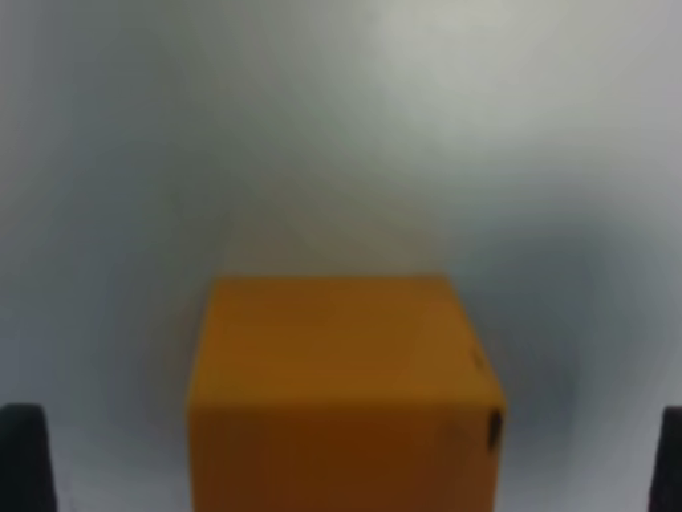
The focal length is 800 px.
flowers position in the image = No flowers in view.
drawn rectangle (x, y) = Drawn rectangle not found.
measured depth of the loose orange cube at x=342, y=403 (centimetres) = 11.0
